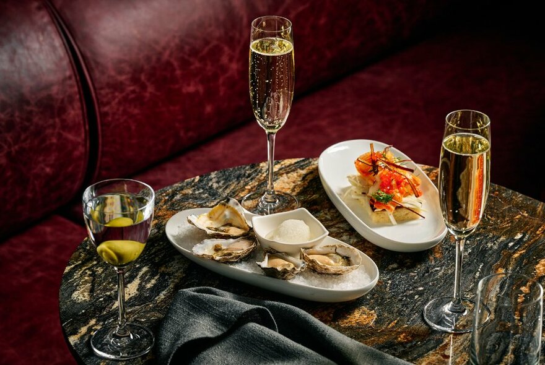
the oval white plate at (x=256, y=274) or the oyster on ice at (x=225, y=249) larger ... the oval white plate
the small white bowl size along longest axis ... 80 millimeters
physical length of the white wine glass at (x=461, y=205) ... 210 millimeters
